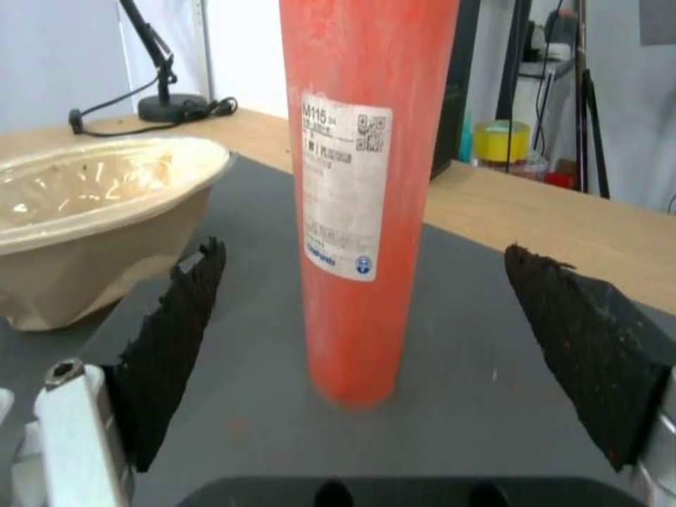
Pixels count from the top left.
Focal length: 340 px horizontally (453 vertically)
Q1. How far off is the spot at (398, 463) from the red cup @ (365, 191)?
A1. Approximately 10.5 cm.

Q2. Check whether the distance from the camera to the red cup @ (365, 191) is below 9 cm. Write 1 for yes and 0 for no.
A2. 0

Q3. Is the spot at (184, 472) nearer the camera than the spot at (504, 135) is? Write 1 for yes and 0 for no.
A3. 1

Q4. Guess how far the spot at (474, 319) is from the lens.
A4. Approximately 25.2 cm.

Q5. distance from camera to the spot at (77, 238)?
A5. Approximately 20.1 cm.

